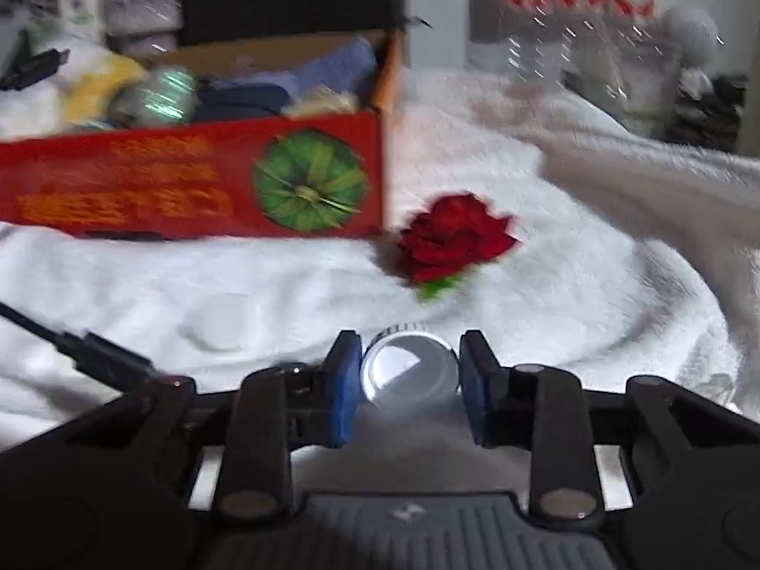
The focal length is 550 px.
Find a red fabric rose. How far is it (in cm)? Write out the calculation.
Location: (455, 239)
Edges: (393, 265), (495, 214)
Size in pixels = sqrt((495 - 393)**2 + (265 - 214)**2) = 114 px
Actual size ~ 5.4 cm
Distance from the camera = focal length * actual size / size in pixels = 550 * 5.4 / 114 = 26.1 cm
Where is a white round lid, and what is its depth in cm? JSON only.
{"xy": [223, 327], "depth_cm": 21.8}
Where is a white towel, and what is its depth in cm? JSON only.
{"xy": [666, 274], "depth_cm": 23.6}
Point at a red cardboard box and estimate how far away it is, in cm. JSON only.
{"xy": [168, 193], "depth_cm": 27.0}
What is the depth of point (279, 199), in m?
0.271
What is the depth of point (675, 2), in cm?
58.3
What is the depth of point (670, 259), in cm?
24.5
